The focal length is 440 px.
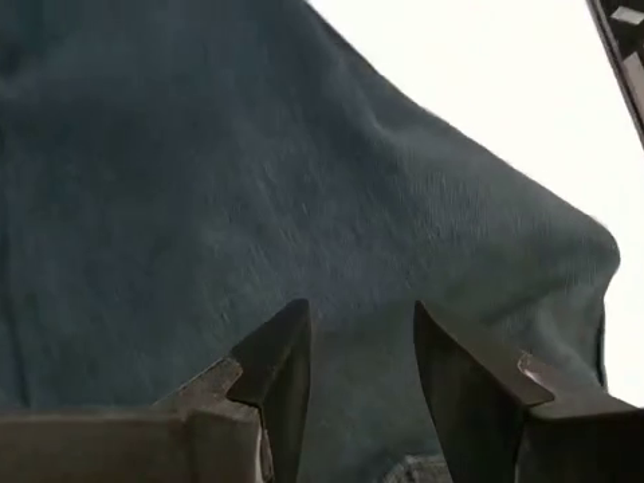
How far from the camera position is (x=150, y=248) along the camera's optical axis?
0.21 meters

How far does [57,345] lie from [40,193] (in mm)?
75

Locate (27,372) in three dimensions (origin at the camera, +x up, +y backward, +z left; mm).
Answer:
(-54, -176, 121)

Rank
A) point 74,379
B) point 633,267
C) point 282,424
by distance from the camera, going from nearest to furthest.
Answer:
1. point 282,424
2. point 74,379
3. point 633,267

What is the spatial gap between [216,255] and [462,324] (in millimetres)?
146

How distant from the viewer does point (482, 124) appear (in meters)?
0.32

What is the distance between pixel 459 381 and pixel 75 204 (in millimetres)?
198

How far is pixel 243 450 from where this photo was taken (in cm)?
5.0

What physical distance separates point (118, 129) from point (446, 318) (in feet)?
0.65

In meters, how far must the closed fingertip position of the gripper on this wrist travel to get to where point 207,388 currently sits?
0.05

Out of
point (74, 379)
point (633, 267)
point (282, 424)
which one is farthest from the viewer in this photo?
point (633, 267)

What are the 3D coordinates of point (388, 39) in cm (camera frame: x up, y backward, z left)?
(15.2, -32.7, -5.0)

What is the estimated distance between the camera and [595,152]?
0.34 metres

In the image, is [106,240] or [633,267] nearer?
[106,240]

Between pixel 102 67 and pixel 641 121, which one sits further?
pixel 641 121

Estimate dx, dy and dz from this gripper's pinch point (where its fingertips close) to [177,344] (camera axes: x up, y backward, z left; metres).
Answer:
(-0.025, -0.081, 0.074)

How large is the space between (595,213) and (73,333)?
0.33 meters

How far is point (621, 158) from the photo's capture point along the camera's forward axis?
343 millimetres

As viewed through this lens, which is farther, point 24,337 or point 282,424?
point 24,337

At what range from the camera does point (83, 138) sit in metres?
0.22

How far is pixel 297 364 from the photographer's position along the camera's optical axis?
8.2cm

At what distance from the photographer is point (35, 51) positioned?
22.8 centimetres

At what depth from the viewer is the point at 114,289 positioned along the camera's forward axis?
196 millimetres

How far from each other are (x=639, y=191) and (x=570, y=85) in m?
0.11

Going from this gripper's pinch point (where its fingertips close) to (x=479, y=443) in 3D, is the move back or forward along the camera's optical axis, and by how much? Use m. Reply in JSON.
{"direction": "back", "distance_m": 0.038}

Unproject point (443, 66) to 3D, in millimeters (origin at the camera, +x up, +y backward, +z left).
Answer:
(134, -334, -93)

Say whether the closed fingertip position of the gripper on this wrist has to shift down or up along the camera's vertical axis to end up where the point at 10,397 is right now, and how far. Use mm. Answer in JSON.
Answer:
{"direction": "down", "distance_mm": 42}
